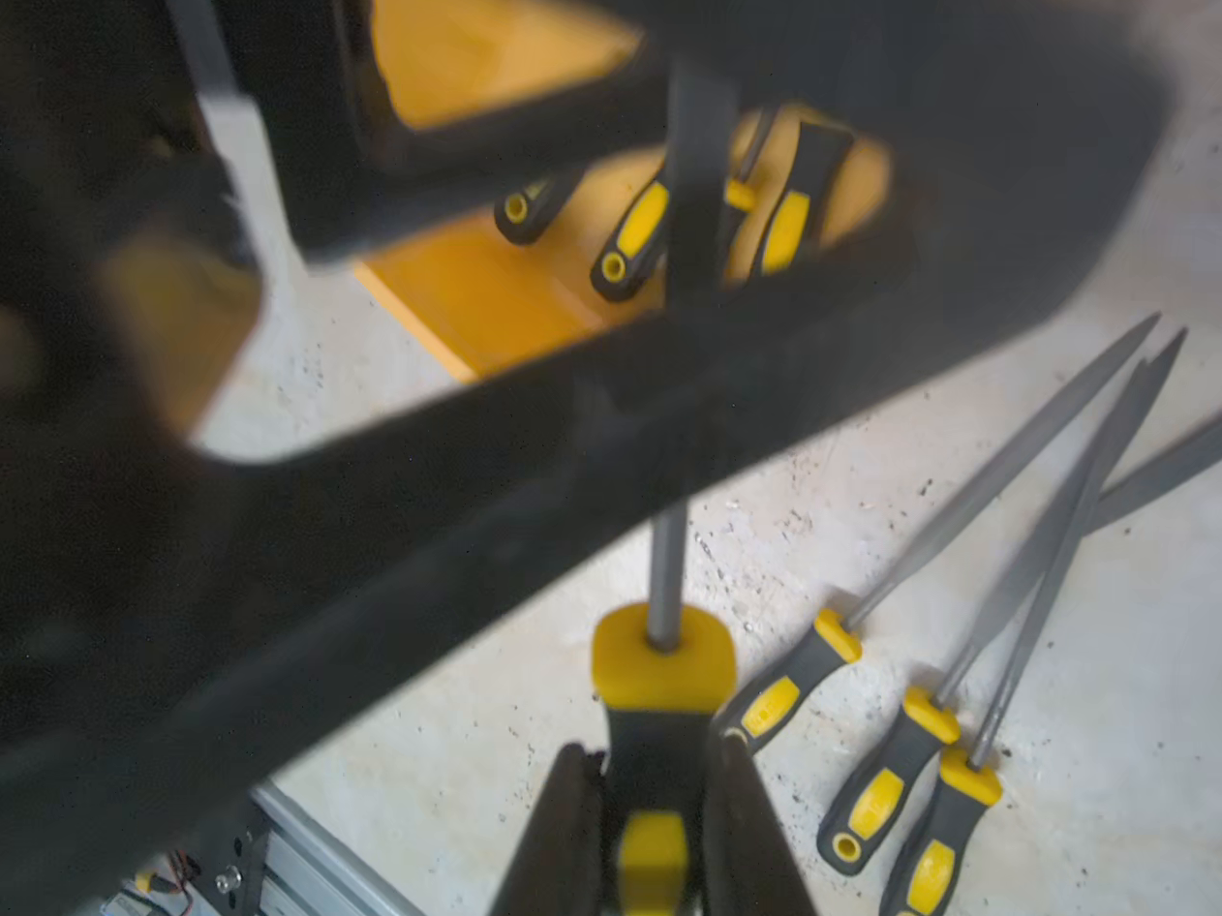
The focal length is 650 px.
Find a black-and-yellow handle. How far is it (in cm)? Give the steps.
Position in the image: (868, 804)
Endpoints: (825, 861), (937, 708)
Apparent span = √((937 - 825)² + (861 - 708)²) = 190 px
Real span ≈ 5.9 cm
Depth = focal length × real span / apparent span = 650 × 5.9 / 190 = 20.2 cm
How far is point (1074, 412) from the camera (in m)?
0.173
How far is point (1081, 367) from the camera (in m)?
0.171
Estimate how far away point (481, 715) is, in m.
0.275
